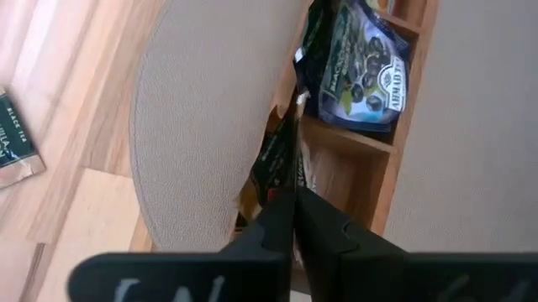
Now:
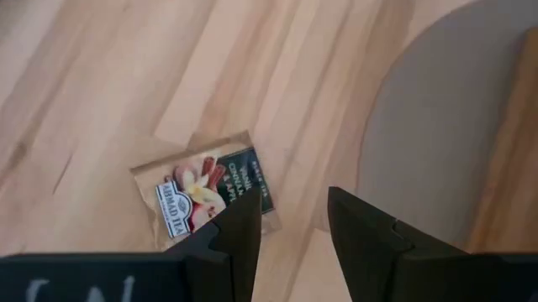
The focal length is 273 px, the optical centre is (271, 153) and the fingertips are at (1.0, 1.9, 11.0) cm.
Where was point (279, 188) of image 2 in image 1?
[43, 131]
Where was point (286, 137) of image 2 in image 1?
[49, 81]
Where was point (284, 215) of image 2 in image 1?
[50, 157]
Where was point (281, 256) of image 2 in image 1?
[48, 197]
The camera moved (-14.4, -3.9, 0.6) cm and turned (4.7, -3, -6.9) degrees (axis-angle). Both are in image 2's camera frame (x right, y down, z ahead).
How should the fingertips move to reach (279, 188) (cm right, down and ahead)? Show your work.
In image 1: (43, 131)
Lens distortion: small
Corrected for the turn = (43, 131) rotated by (-4.7, 3, 6.9) degrees = (70, 129)
Shift in x = 70 − 279 = -209 px
Pixels from centre = 70 − 271 = -201 px
Depth = (focal length × move right − pixels from centre × move ahead) ÷ shift = (273 × (-14.4) − (-201) × 0.6) ÷ (-209) = (-3931.2 − (-120.6)) ÷ (-209) = -3810.6 ÷ (-209) = 18.2 cm
Right of the camera = (x − centre x) × depth ÷ focal length = (279 − 271) × 18.2 ÷ 273 = 0.5 cm
Down from the camera = (y − centre y) × depth ÷ focal length = (188 − 153) × 18.2 ÷ 273 = 2.3 cm
Offset = (right, down, depth) − fingertips = (0.5, 2.3, 18.2) − (1.0, 1.9, 11.0) = (-0.5, 0.4, 7.2) cm
If I closed now, would that point be between the fingertips? no
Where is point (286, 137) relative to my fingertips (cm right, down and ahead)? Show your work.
In image 1: (49, 81)
Lens distortion: small
Corrected for the turn = (49, 81) rotated by (-4.7, 3, 6.9) degrees = (84, 83)
Shift in x = 84 − 286 = -202 px
Pixels from centre = 84 − 271 = -187 px
Depth = (focal length × move right − pixels from centre × move ahead) ÷ shift = (273 × (-14.4) − (-187) × 0.6) ÷ (-202) = (-3931.2 − (-112.2)) ÷ (-202) = -3819 ÷ (-202) = 18.9 cm
Right of the camera = (x − centre x) × depth ÷ focal length = (286 − 271) × 18.9 ÷ 273 = 1.0 cm
Down from the camera = (y − centre y) × depth ÷ focal length = (137 − 153) × 18.9 ÷ 273 = -1.1 cm
Offset = (right, down, depth) − fingertips = (1.0, -1.1, 18.9) − (1.0, 1.9, 11.0) = (0.0, -3.0, 7.9) cm
If I closed now, would that point be between the fingertips? no
